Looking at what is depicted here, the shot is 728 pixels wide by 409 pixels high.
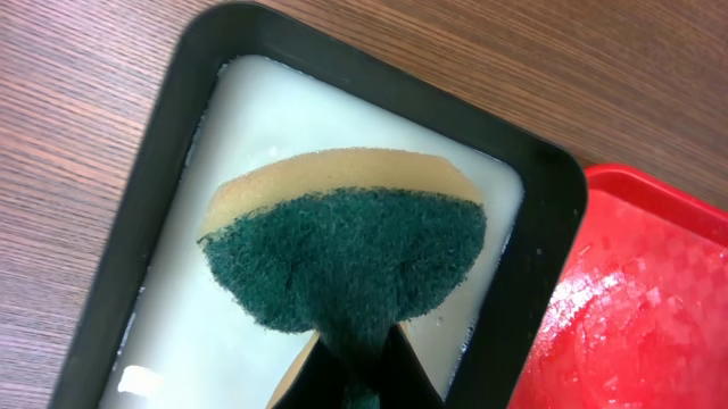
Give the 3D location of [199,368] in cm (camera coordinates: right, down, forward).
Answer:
(-8.2, 8.1, 18.3)

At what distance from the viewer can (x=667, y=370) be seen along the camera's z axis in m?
0.24

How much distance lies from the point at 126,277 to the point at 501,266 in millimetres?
183

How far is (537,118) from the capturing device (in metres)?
0.21

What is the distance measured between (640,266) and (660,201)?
43 millimetres

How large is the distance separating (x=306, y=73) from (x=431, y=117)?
0.209ft

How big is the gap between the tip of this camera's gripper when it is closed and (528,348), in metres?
0.12

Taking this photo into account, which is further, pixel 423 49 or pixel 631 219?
pixel 631 219

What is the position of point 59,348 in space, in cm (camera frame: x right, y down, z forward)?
(-14.3, 6.7, 17.1)

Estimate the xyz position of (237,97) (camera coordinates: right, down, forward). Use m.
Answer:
(-0.060, -0.051, 0.172)

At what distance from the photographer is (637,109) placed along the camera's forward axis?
0.22 metres

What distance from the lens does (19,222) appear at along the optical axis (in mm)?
163

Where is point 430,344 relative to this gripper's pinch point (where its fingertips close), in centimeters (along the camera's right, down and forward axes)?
(3.8, 4.4, 10.9)

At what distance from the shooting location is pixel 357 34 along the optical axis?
0.606 feet

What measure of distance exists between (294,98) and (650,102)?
0.701ft

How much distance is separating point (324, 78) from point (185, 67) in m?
0.06

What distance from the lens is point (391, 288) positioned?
0.237ft

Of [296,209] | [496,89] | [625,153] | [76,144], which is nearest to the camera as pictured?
[296,209]

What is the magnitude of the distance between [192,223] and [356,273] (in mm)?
133

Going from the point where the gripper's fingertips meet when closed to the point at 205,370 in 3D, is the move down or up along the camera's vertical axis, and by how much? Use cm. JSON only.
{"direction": "down", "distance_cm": 4.9}

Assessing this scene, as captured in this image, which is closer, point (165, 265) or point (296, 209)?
point (296, 209)

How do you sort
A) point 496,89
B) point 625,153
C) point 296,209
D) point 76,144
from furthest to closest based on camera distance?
point 625,153 > point 496,89 > point 76,144 > point 296,209

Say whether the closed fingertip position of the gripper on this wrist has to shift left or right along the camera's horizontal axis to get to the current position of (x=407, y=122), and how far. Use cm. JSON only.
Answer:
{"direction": "right", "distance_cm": 2.3}

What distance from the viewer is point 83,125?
16.4 cm

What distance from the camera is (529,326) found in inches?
6.93

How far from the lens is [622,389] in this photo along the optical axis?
238 millimetres

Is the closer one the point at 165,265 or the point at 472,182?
the point at 165,265
